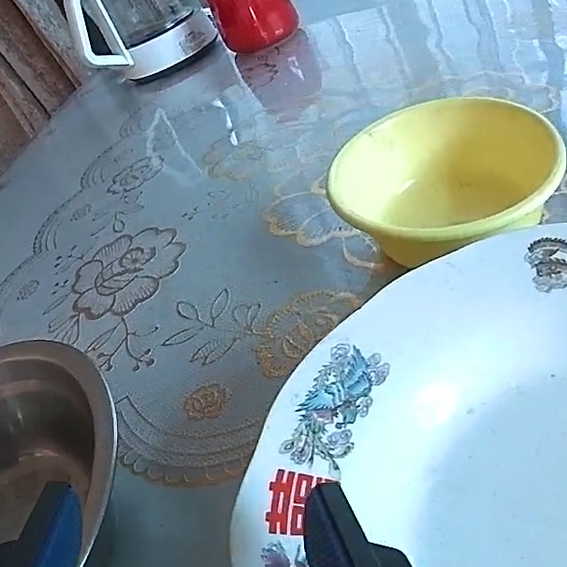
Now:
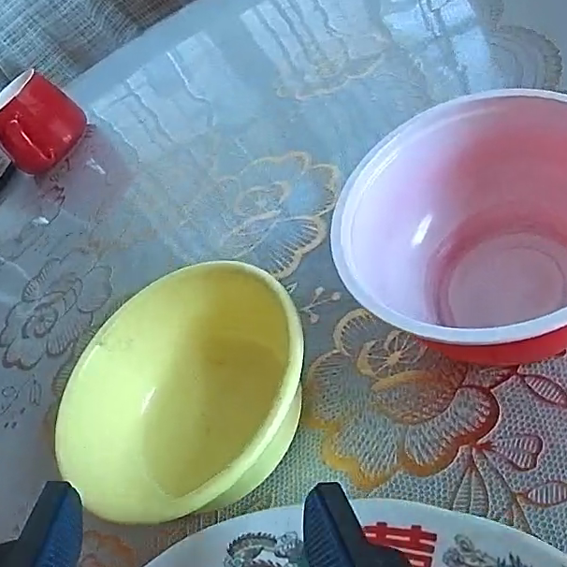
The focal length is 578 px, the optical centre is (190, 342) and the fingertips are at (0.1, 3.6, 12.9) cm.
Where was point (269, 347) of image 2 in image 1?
[510, 175]
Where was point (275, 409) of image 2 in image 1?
[536, 194]
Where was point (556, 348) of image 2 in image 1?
out of view
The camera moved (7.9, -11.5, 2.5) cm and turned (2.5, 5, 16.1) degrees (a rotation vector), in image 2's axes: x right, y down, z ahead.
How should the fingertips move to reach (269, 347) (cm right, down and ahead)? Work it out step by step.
Match in image 1: (510, 175)
Lens distortion: too large to triangulate
Estimated depth ~ 24.0 cm
Right of the camera = (x - centre x) * depth / focal length = (269 - 190) * 24.0 / 578 = 3.3 cm
Down from the camera = (y - centre y) * depth / focal length = (347 - 342) * 24.0 / 578 = 0.2 cm
From the fingertips = (right, down, depth) - fingertips = (3.3, 0.2, 24.0) - (0.1, 3.6, 12.9) = (3.2, -3.4, 11.1) cm
Between the fingers? no
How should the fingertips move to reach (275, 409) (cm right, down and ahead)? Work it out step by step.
Match in image 1: (536, 194)
Lens distortion: too large to triangulate
Estimated depth ~ 18.3 cm
Right of the camera = (x - centre x) * depth / focal length = (275 - 190) * 18.3 / 578 = 2.7 cm
Down from the camera = (y - centre y) * depth / focal length = (409 - 342) * 18.3 / 578 = 2.1 cm
From the fingertips = (right, down, depth) - fingertips = (2.7, 2.1, 18.3) - (0.1, 3.6, 12.9) = (2.6, -1.5, 5.4) cm
Between the fingers? no
